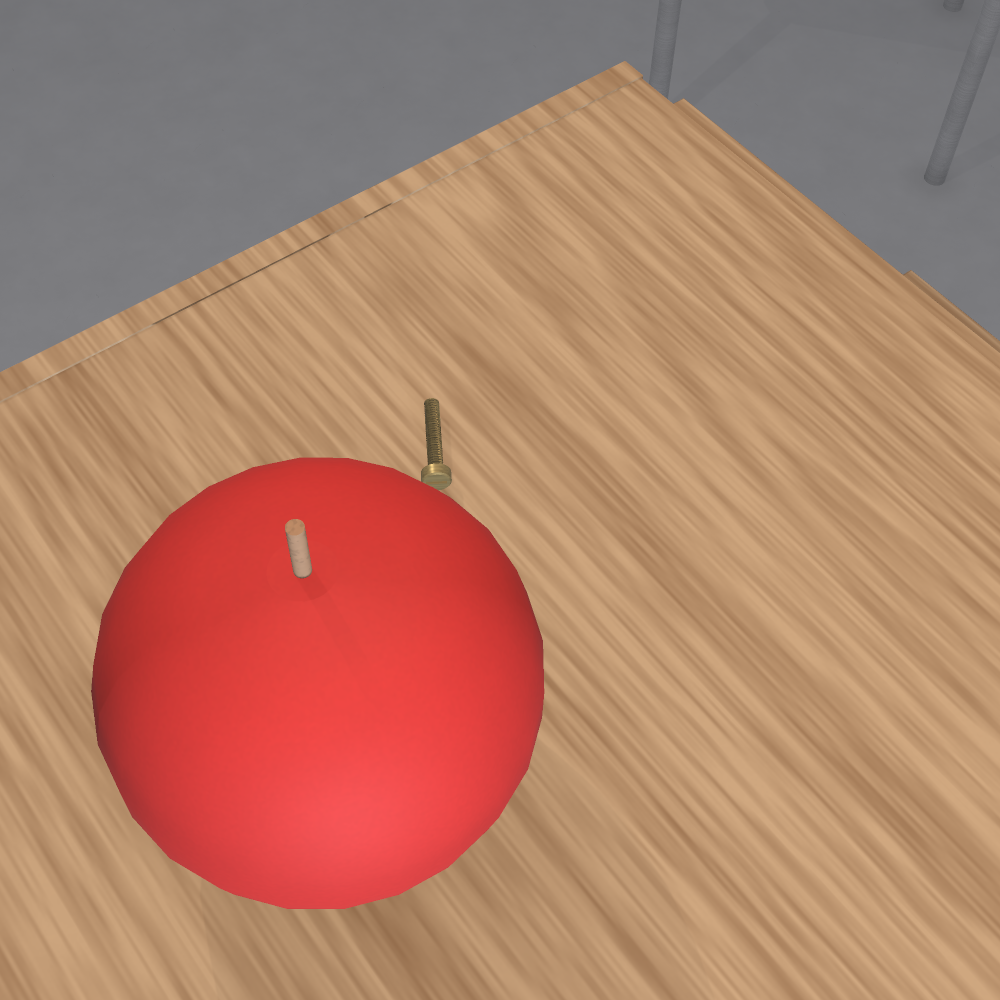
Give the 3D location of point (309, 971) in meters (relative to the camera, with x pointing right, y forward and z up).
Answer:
(-0.029, 0.218, -0.072)

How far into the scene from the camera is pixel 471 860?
0.228 meters

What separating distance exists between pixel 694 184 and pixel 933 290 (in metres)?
0.215

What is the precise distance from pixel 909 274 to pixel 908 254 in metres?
1.387

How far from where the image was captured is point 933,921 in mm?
223

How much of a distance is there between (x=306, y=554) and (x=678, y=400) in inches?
4.69

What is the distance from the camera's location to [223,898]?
0.734 feet

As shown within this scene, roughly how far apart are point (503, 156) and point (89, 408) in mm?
109

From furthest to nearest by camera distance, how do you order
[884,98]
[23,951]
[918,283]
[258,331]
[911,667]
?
[884,98], [918,283], [258,331], [911,667], [23,951]

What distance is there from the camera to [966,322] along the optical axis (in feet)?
1.623

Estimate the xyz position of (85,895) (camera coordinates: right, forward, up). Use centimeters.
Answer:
(-6.5, 22.4, -6.2)

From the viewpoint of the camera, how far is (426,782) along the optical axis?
18.6cm

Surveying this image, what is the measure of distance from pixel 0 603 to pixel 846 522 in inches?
6.07

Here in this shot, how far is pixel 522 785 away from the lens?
235 mm

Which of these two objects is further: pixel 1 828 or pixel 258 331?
pixel 258 331

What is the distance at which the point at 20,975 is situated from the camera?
0.710 ft

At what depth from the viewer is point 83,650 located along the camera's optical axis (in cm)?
24.8

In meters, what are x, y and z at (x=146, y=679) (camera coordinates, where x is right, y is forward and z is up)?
(-0.046, 0.187, -0.023)

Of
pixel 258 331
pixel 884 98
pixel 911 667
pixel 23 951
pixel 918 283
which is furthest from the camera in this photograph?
pixel 884 98

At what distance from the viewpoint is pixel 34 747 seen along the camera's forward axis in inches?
9.36

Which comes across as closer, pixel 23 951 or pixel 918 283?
pixel 23 951

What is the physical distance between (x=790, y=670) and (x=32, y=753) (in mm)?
129
